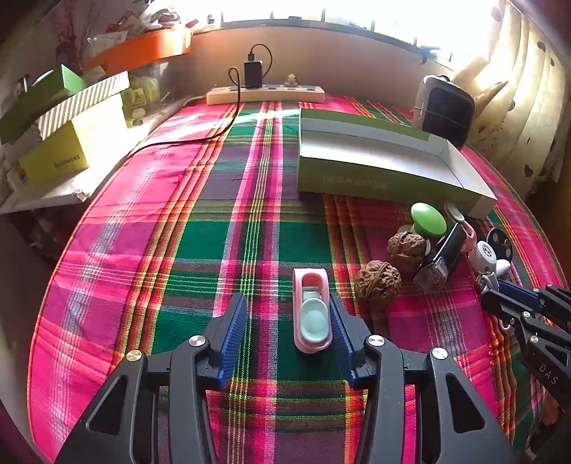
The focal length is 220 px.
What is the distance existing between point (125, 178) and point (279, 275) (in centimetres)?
22.9

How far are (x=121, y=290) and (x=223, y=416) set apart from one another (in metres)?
0.111

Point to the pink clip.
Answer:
(311,314)

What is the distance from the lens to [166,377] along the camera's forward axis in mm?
61

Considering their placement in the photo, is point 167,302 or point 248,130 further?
point 248,130

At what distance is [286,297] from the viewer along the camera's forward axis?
13.2 cm

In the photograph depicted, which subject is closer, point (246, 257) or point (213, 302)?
point (213, 302)

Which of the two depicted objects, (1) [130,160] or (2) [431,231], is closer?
(2) [431,231]

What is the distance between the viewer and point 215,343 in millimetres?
75

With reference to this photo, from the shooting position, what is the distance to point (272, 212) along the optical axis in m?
0.177

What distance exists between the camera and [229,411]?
0.087m

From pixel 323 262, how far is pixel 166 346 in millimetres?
117

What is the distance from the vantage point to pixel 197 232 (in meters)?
0.162

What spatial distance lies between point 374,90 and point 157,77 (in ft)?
1.912

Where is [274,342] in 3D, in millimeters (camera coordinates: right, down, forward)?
(-6, 56, 115)

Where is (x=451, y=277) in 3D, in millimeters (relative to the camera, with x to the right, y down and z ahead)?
(136, 29, 142)

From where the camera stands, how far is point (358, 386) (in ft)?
0.208

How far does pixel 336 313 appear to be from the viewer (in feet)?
0.324
